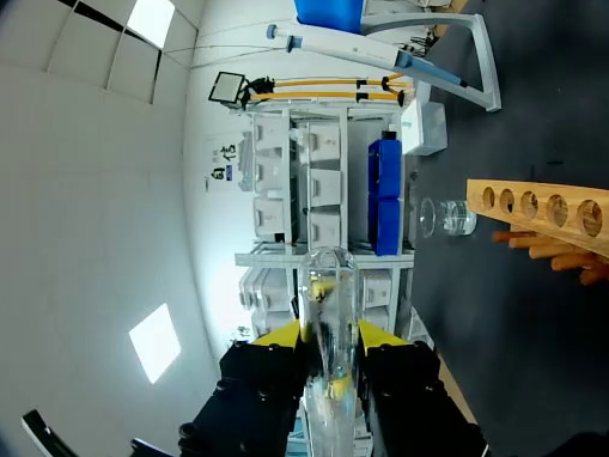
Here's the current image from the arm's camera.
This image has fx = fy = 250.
Depth estimate for the surface at (x=306, y=126), please. Measure in centimeters. Digits only.
=> 166
The surface at (x=229, y=139) is how far from the surface at (x=306, y=126)? Measure in centimeters. Digits only.
=> 107
The surface at (x=190, y=397) to the surface at (x=363, y=261), how far? Measure in centimeters. Digits only.
=> 259
The surface at (x=221, y=162) or the surface at (x=426, y=201), which one's closer?
=> surface at (x=426, y=201)
How far away from the viewer does the surface at (x=363, y=261) sit? Measure in centimeters. Digits only.
=> 186
Which of the surface at (x=229, y=139) and the surface at (x=241, y=79) is the camera farther from?
=> surface at (x=229, y=139)
need distance the surface at (x=221, y=162) to the surface at (x=241, y=79)
Measure in centimeters. Digits only.
=> 102
is the camera less than 400cm away from the surface at (x=190, y=397)
=> yes
